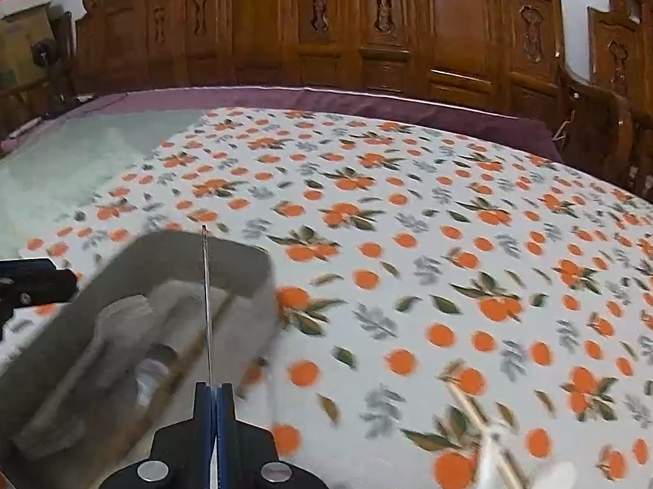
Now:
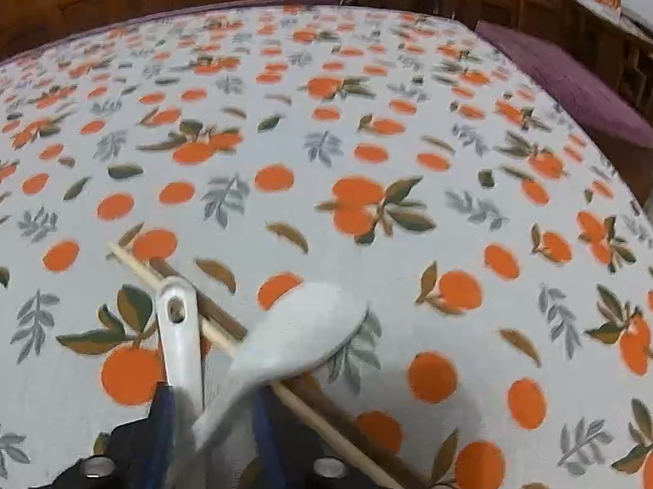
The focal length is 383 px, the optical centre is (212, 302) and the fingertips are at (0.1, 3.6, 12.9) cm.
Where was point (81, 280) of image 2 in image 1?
[418, 389]
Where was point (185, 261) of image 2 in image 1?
[491, 403]
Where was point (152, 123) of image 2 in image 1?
[457, 262]
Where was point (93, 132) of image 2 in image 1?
[407, 247]
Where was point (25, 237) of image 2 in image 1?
[365, 330]
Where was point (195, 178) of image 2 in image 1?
[495, 334]
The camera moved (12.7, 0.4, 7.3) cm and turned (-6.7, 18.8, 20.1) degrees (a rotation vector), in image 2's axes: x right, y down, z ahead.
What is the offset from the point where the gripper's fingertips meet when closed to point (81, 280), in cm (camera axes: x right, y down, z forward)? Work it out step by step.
In image 1: (418, 389)
Lens distortion: too large to triangulate
Depth ≈ 17.6 cm
Right of the camera ≈ -6.3 cm
Down from the camera ≈ -1.1 cm
Offset = (right, down, depth) - fingertips = (-6.3, -1.1, 17.6) - (0.1, 3.6, 12.9) = (-6.4, -4.7, 4.7) cm
Would the fingertips close on that exact spot? no
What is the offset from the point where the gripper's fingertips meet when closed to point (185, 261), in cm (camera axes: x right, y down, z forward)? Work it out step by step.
In image 1: (491, 403)
Lens distortion: too large to triangulate
Depth ≈ 17.1 cm
Right of the camera = (x - centre x) × depth / focal length = (185 - 212) × 17.1 / 383 = -1.2 cm
Down from the camera = (y - centre y) × depth / focal length = (261 - 302) × 17.1 / 383 = -1.8 cm
Offset = (right, down, depth) - fingertips = (-1.2, -1.8, 17.1) - (0.1, 3.6, 12.9) = (-1.3, -5.4, 4.2) cm
Would the fingertips close on that exact spot? no
